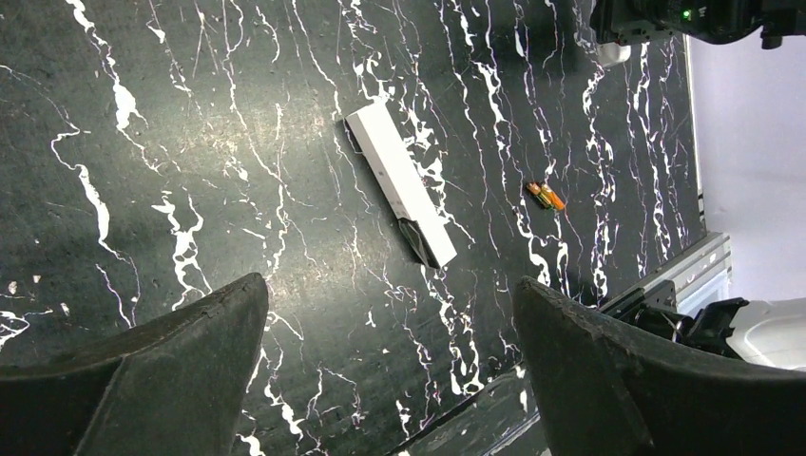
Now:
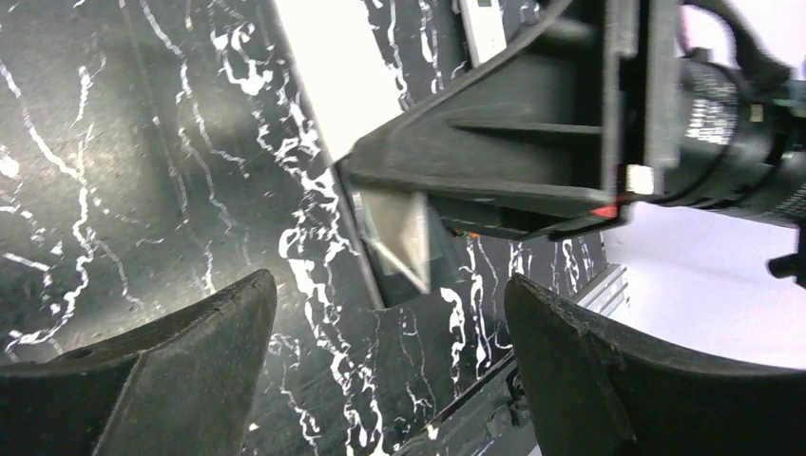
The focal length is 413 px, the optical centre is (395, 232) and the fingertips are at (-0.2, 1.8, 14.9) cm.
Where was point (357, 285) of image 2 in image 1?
[460, 250]
